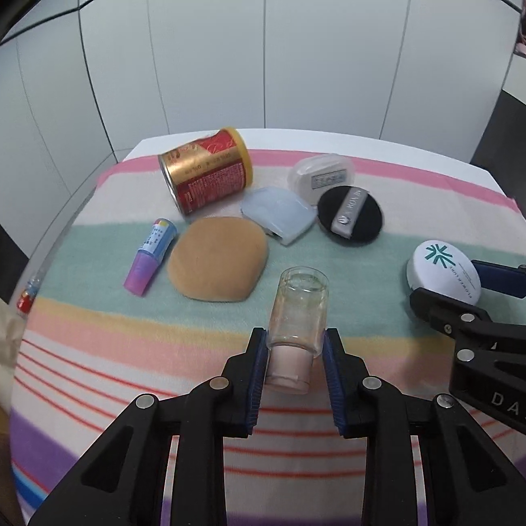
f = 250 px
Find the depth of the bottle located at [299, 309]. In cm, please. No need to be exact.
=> 11 centimetres or so.
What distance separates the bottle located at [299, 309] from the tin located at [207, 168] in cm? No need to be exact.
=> Looks like 11 centimetres.
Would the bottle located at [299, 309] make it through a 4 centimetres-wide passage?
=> Yes.
